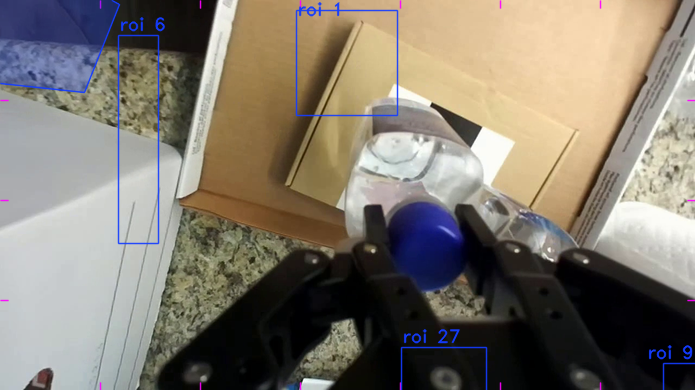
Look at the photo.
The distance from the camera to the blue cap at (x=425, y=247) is 14.5 centimetres.
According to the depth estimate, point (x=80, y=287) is 24.8 centimetres from the camera.
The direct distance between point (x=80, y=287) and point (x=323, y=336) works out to 20.3 centimetres.
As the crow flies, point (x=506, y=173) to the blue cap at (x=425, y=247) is 26.5 centimetres.
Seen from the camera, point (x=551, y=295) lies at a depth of 9.7 centimetres.
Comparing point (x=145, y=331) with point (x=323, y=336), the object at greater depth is point (x=145, y=331).
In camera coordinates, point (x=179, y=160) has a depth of 35.6 centimetres.
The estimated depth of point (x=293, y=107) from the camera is 38.0 centimetres.
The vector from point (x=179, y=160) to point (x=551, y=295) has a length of 33.3 centimetres.
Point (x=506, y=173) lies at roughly 37.9 centimetres from the camera.
